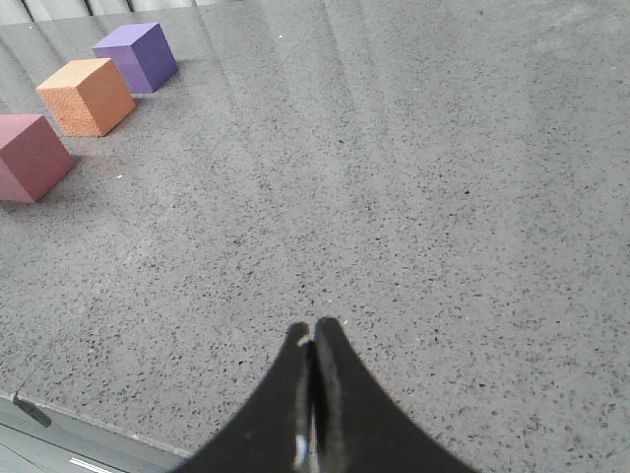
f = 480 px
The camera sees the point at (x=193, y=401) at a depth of 0.270 metres.
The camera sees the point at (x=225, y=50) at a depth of 0.630 metres.
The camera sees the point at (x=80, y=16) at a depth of 0.897 metres.
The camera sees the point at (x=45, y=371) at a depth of 0.310 metres.
